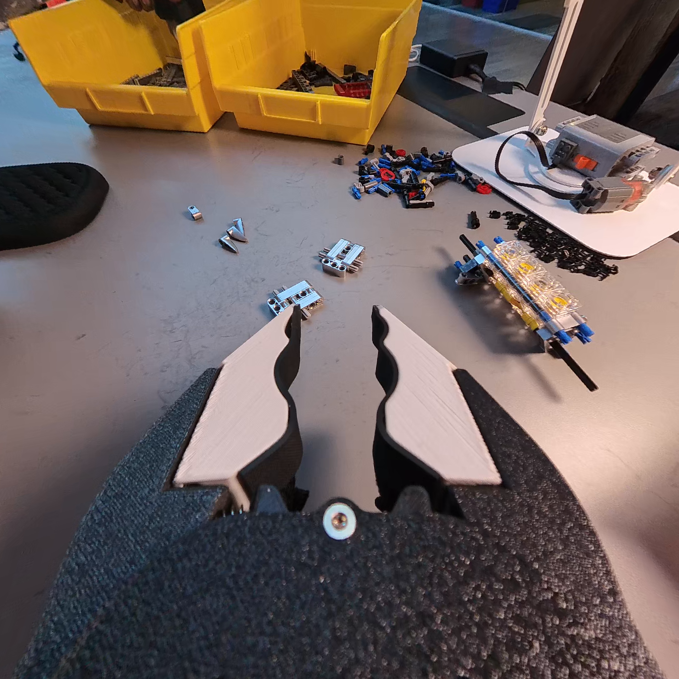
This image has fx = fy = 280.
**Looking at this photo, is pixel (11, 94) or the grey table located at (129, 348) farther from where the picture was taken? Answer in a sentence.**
Ranking pixel (11, 94) and the grey table located at (129, 348) by depth, the farther comes out as pixel (11, 94).

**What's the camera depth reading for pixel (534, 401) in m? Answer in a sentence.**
By my estimate, pixel (534, 401) is 0.185 m from the camera.

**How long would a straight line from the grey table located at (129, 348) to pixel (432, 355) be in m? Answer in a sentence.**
Between the grey table located at (129, 348) and pixel (432, 355), the distance is 0.218 m.

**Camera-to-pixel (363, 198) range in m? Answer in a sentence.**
Seen from the camera, pixel (363, 198) lies at a depth of 0.310 m.

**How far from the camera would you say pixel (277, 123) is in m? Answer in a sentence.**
The camera sees pixel (277, 123) at a depth of 0.371 m.

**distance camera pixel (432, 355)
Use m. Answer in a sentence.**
The camera depth at pixel (432, 355) is 0.102 m.

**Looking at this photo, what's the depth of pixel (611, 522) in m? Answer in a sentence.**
The z-distance from the camera to pixel (611, 522) is 0.149 m.

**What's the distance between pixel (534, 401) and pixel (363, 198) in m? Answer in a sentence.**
Pixel (534, 401) and pixel (363, 198) are 0.252 m apart.

